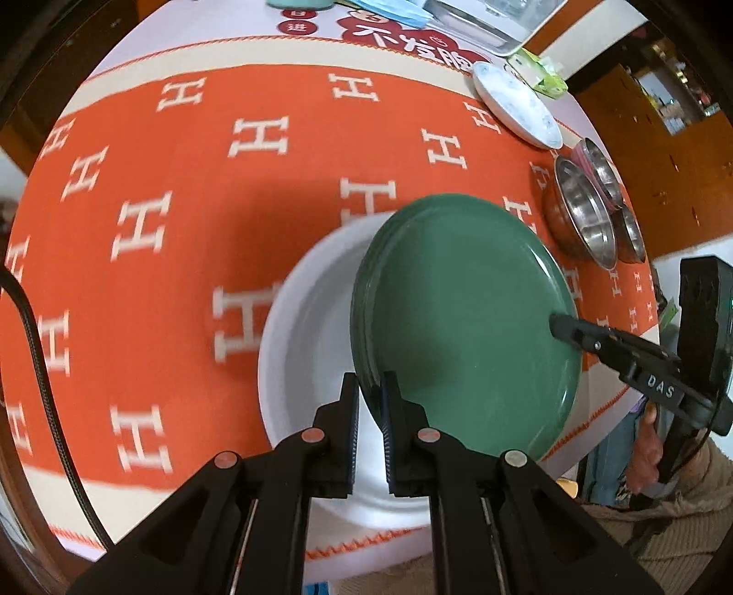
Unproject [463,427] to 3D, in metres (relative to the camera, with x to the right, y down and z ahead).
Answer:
(0.054, 0.064, 0.137)

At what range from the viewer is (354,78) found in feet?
0.736

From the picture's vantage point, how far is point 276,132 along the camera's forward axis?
0.188m

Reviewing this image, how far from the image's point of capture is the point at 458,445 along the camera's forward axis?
73 millimetres

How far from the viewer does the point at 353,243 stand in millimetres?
174

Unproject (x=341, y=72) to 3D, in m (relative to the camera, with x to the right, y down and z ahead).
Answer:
(-0.024, -0.255, 0.221)

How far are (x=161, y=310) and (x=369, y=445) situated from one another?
6.43 inches

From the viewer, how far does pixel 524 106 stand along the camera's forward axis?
0.320m

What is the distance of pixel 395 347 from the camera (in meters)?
0.135

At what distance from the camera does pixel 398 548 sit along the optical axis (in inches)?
6.58

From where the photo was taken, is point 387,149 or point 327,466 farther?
point 387,149

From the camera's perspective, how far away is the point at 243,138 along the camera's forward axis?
0.179 meters

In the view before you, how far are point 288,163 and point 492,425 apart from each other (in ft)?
0.744

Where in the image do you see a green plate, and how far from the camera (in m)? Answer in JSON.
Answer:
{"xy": [467, 320], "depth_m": 0.155}

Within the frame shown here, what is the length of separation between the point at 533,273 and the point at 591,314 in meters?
0.211

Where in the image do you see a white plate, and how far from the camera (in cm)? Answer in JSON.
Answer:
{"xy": [311, 347], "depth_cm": 16.5}

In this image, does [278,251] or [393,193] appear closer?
[278,251]

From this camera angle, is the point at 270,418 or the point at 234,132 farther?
the point at 234,132

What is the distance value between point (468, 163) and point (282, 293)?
0.751 ft
